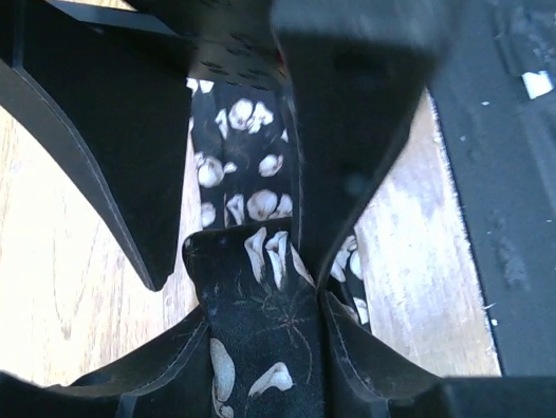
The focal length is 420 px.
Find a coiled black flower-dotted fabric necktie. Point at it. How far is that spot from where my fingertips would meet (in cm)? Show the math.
Where the fingertips would meet: at (275, 301), depth ≈ 14.9 cm
Coiled black flower-dotted fabric necktie: at (271, 392), depth ≈ 10.2 cm
Ahead = object depth - fingertip depth = 10.2 - 14.9 = -4.7 cm
Right of the fingertips ≈ 0.1 cm
Down from the fingertips ≈ 1.7 cm
Total distance = sqrt(ahead^2 + right^2 + down^2) = sqrt((-4.7)^2 + 0.1^2 + 1.7^2) = 5.0 cm
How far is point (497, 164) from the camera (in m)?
0.195
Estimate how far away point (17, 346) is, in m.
0.185
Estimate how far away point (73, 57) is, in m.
0.095
